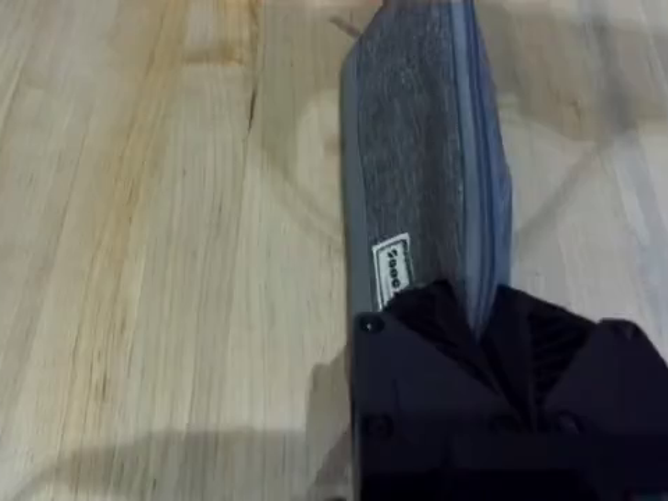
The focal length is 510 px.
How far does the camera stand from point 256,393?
0.795 feet

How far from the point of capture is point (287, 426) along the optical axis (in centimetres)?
23.7

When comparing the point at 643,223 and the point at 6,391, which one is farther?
the point at 643,223

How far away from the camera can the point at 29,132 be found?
29.0 cm

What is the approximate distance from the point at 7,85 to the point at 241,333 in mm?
206

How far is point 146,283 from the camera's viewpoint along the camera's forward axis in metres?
0.26

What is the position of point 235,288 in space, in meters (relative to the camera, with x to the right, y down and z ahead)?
(-0.050, 0.020, 0.262)

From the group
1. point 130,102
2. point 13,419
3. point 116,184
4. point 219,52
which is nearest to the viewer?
point 13,419

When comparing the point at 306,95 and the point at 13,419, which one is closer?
the point at 13,419

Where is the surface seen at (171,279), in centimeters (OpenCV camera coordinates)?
(-8.3, 1.5, 26.2)

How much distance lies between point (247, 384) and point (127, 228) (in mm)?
105

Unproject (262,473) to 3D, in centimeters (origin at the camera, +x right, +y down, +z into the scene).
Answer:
(-3.2, 10.1, 22.8)

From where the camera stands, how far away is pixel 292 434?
236 mm

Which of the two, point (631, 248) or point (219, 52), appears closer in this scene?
point (631, 248)

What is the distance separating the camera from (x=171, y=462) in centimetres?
22.7

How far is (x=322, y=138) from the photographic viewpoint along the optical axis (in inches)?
12.01

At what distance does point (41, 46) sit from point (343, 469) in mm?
302

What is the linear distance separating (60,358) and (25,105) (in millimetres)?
154

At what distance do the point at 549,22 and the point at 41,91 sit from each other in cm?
33.9

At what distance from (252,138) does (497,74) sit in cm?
17.0

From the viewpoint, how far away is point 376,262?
0.731ft

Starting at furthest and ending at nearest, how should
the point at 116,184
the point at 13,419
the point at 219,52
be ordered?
1. the point at 219,52
2. the point at 116,184
3. the point at 13,419

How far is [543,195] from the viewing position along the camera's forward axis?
302mm
